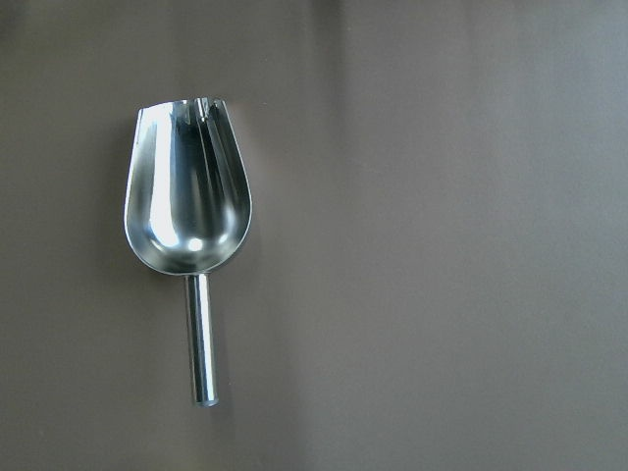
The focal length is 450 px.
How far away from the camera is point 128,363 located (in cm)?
38.0

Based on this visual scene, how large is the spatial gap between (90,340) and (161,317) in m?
0.064

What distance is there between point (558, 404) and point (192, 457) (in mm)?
301

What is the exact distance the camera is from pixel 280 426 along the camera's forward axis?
0.373m

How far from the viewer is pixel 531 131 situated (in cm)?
36.2

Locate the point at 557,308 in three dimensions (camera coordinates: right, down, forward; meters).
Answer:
(0.193, 0.059, 0.361)

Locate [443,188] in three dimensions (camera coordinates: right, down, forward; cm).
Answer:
(10.3, -3.6, 36.5)

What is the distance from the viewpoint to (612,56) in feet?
1.174

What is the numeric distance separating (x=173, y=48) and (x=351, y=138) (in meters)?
0.166

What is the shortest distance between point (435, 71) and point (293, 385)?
280mm

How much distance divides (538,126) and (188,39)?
29.2cm

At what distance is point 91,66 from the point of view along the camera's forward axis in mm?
381

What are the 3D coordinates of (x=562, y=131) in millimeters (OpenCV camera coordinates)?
(197, -81, 360)

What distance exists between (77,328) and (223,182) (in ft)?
0.584

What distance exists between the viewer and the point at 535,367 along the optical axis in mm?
362

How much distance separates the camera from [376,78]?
368 mm

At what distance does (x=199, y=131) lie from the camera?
364mm

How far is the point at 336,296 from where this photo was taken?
37.1 centimetres
